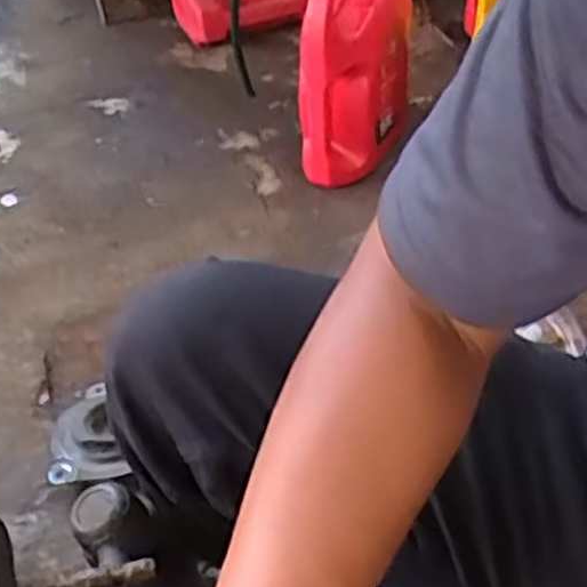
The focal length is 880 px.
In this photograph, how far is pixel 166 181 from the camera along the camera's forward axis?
1.252 meters

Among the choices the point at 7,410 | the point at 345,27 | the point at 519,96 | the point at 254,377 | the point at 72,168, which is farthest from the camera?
the point at 72,168

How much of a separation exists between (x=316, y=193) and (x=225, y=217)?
128mm

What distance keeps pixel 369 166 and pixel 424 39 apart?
399 millimetres

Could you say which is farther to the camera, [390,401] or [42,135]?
[42,135]

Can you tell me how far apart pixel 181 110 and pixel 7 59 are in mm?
413

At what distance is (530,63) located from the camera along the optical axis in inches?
12.15

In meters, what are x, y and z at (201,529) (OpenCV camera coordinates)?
(-0.054, 0.138, 0.506)

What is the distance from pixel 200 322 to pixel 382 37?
0.769 metres

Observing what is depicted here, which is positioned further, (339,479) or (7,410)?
(7,410)

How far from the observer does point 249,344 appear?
465mm

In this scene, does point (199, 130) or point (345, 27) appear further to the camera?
point (199, 130)

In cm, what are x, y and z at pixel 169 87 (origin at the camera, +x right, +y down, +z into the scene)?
(-18.8, -31.2, 135.8)

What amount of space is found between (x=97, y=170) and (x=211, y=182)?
16.6cm

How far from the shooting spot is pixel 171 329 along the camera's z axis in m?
0.459

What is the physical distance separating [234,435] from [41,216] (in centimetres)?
85.2

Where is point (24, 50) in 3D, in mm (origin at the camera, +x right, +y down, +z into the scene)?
(-470, -423, 1576)

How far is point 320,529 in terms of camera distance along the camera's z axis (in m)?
0.321

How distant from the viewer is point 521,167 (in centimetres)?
32.0

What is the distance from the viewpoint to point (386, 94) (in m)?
1.188

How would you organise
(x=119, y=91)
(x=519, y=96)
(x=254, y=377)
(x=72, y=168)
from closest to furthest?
1. (x=519, y=96)
2. (x=254, y=377)
3. (x=72, y=168)
4. (x=119, y=91)

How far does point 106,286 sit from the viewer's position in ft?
3.649

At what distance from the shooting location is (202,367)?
1.491 feet
